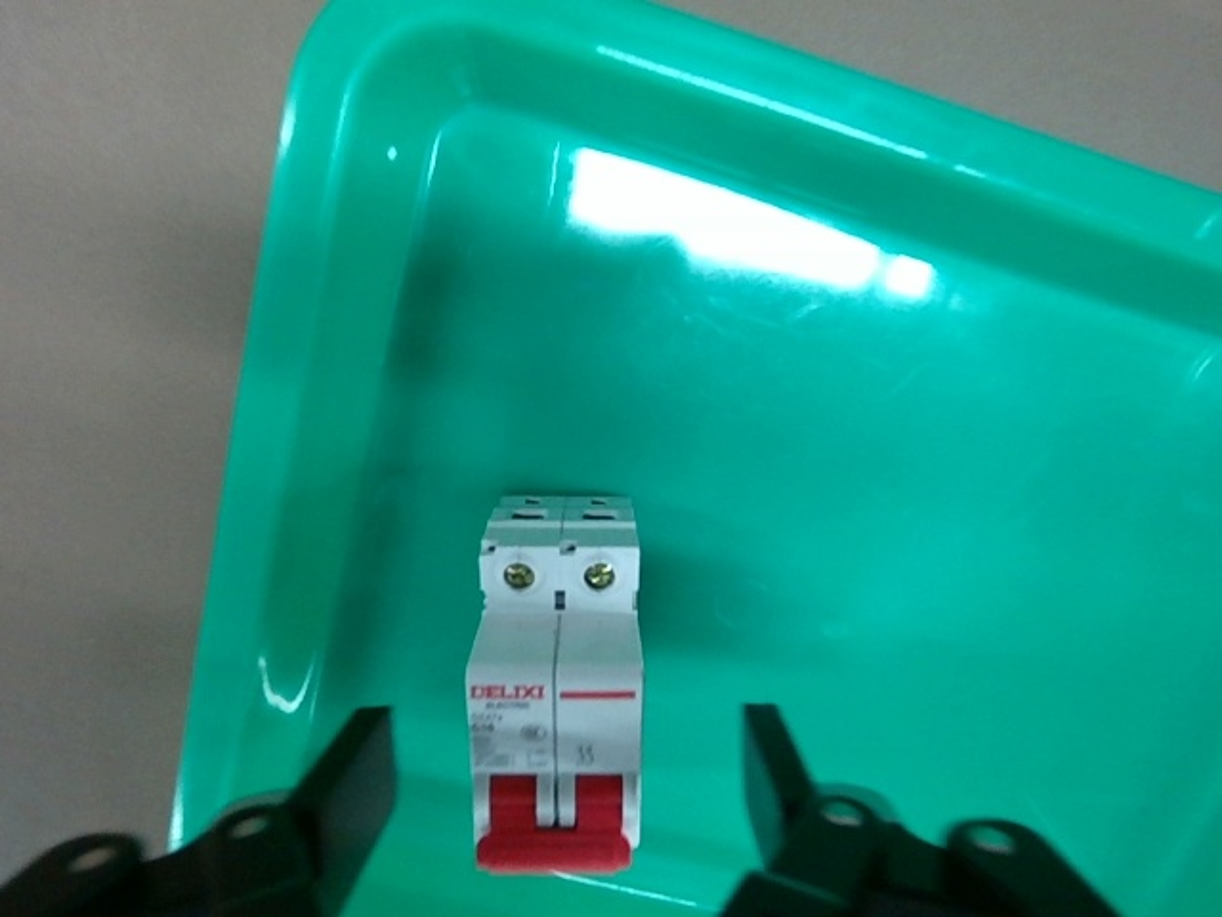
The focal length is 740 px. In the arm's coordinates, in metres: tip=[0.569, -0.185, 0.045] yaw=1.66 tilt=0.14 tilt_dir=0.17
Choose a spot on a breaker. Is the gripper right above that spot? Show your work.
Breaker: at (558, 667)
Where the gripper would land: (566, 730)
Error right in the picture ≈ -0.001 m
Error up in the picture ≈ 0.022 m
Picture right, in the arm's axes = (cos(yaw), sin(yaw)) = (cos(1.66), sin(1.66)) = (-0.089, 0.996)
Picture up, in the arm's axes = (-sin(yaw), cos(yaw)) = (-0.996, -0.089)
Move = error right × picture right + error up × picture up = -0.001 × (-0.089, 0.996) + 0.022 × (-0.996, -0.089) = (-0.022, -0.003) m
Target = tip + move = (0.569, -0.185) + (-0.022, -0.003) = (0.547, -0.188) m
Distance to move = √((-0.022)² + (-0.003)²) = 0.022 m
Lined up (within 0.02 m)? 0.022 ≥ 0.02, so no
